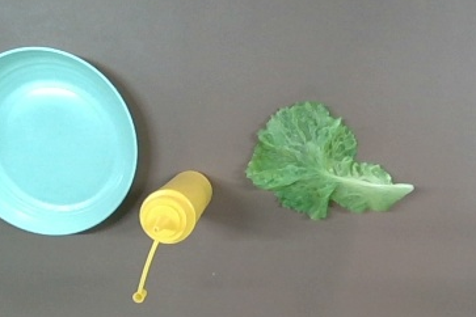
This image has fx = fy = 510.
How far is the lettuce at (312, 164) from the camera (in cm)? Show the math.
Physical span ≈ 14.2 cm
Opposite edges: (266, 121), (361, 211)
Span in the image = √((361 − 266)² + (211 − 121)²) = 131 px
Depth = focal length × physical span / span in the image = 510 × 14.2 / 131 = 55.3 cm
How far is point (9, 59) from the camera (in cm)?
52.0
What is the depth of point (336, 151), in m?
0.548
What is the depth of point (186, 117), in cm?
55.2
